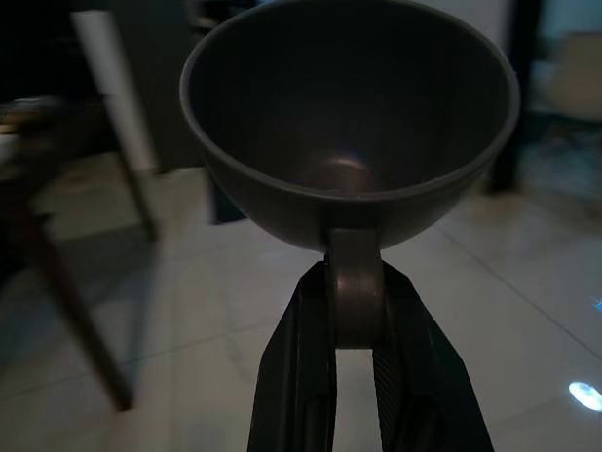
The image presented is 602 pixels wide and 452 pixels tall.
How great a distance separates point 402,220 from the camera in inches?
3.70

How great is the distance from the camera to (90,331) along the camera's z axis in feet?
2.961

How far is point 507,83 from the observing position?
3.96 inches

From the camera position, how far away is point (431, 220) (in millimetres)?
109

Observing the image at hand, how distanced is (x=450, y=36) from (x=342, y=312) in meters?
0.087

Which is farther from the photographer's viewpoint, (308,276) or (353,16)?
(353,16)

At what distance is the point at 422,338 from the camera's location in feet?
0.249

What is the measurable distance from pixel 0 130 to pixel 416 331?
1.185 metres

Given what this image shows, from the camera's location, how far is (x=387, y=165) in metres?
0.151

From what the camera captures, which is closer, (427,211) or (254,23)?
(427,211)

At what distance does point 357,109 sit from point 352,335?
10.3 cm

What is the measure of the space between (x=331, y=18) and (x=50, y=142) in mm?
982

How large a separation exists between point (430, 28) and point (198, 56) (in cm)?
7.1

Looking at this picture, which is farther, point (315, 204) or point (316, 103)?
point (316, 103)

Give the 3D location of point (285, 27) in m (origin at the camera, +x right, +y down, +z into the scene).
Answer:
(-0.005, -0.069, 0.136)

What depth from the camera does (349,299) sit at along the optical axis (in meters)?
0.078

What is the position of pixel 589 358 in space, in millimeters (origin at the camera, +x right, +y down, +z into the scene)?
(747, 344, 1015)

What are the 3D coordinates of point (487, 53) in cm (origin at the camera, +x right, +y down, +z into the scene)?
(5.2, -4.8, 10.9)

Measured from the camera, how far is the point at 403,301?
0.084 m

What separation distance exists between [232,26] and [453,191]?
0.281 feet

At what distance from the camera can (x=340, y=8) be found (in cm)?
14.5
